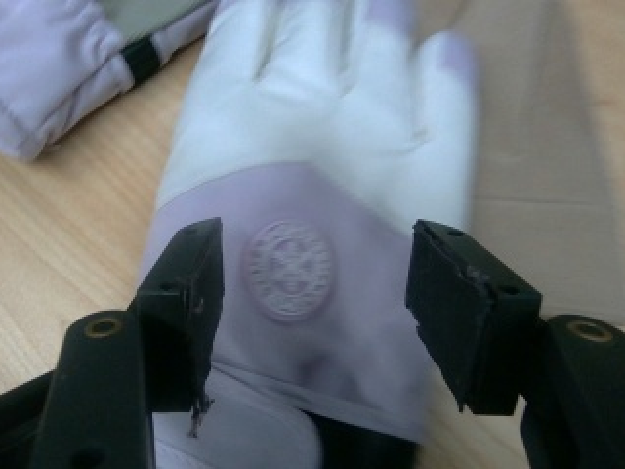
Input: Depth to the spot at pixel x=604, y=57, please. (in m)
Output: Approx. 0.211 m.
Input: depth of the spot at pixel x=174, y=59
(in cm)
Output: Approx. 19.2 cm.
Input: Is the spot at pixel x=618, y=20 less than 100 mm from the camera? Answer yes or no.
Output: No.
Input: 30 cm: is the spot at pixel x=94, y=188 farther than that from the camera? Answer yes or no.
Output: No.
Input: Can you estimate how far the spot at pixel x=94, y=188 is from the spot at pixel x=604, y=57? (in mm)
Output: Approx. 239 mm.
